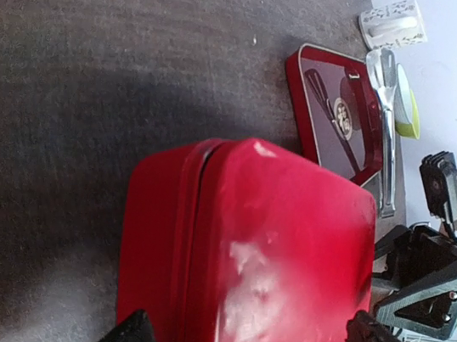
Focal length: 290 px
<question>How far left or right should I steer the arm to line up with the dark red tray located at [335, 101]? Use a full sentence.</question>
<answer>The lateral shift required before the jaws line up with the dark red tray located at [335, 101] is 10.6 centimeters to the right.</answer>
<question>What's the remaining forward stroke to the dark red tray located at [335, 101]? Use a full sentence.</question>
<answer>The fingertips would come level with the dark red tray located at [335, 101] after a forward move of 28.4 centimeters.</answer>
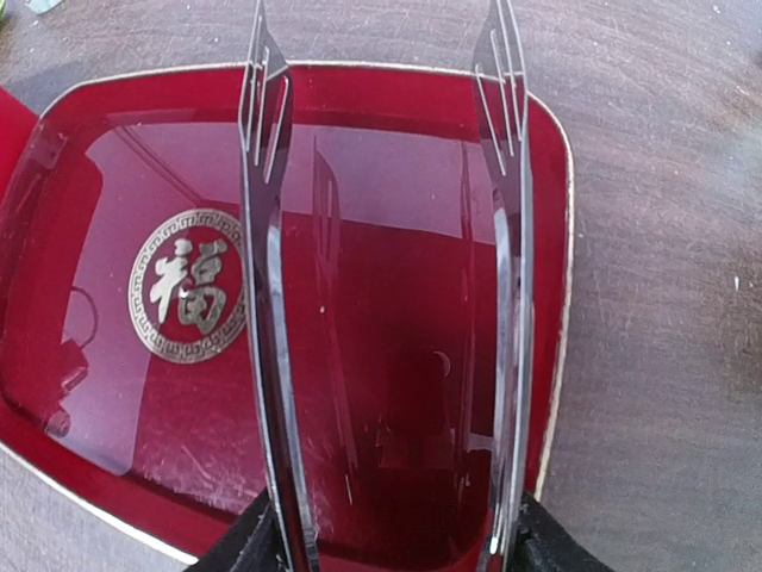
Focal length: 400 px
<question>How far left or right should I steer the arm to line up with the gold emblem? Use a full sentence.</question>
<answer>The lateral shift required before the jaws line up with the gold emblem is 7.2 centimeters to the left.</answer>
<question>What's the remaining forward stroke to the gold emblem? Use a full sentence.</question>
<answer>The fingertips would come level with the gold emblem after a forward move of 5.7 centimeters.</answer>
